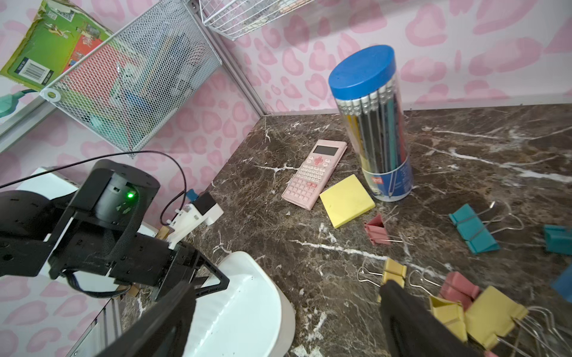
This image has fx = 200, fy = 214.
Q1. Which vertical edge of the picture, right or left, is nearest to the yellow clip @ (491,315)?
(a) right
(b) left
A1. a

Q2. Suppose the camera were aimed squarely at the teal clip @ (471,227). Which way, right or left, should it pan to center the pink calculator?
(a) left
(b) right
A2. a

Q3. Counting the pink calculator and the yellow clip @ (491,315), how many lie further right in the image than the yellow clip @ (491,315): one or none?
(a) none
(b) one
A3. a

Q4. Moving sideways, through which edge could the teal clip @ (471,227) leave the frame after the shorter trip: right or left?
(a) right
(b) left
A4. a

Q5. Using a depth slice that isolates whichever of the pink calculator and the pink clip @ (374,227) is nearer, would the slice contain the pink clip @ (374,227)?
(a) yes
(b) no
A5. a

